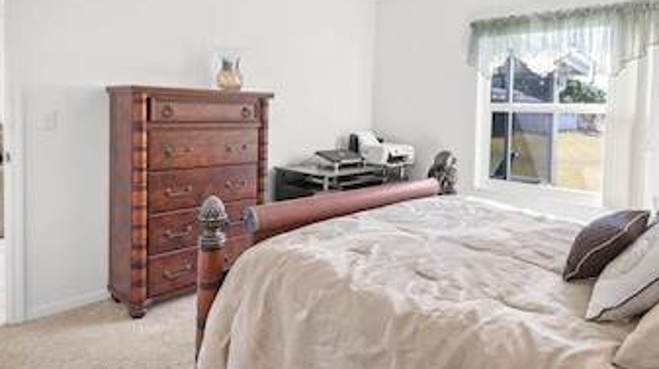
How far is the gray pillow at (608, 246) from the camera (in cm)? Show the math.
Edge pixels: (565, 281), (641, 209)
Real size ≈ 31.7 cm
Apparent size = √((641 − 565)² + (281 − 209)²) = 105 px
Focal length ≈ 460 px
Distance from the camera = focal length × real size ÷ apparent size = 460 × 31.7 ÷ 105 = 138.9 cm
